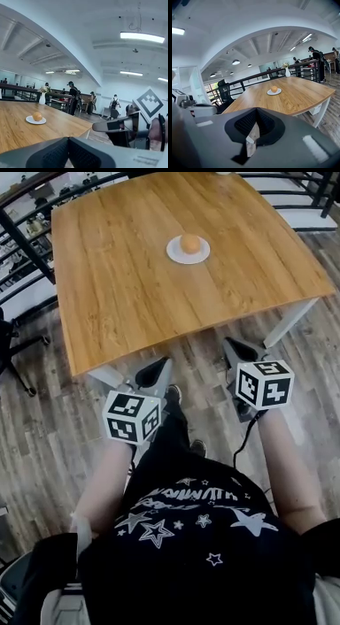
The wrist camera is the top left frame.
Do you think the food at pixel (x=37, y=116) or point (x=47, y=33) is closer to the camera?
1. the food at pixel (x=37, y=116) 2. point (x=47, y=33)
1
how far past point (x=98, y=50) is point (x=124, y=109), depth-wise
1. 0.85 meters 2. 1.28 meters 3. 0.56 meters 4. 1.93 meters
1
depth of point (x=28, y=81)
1. 8.63 meters 2. 5.19 meters
2
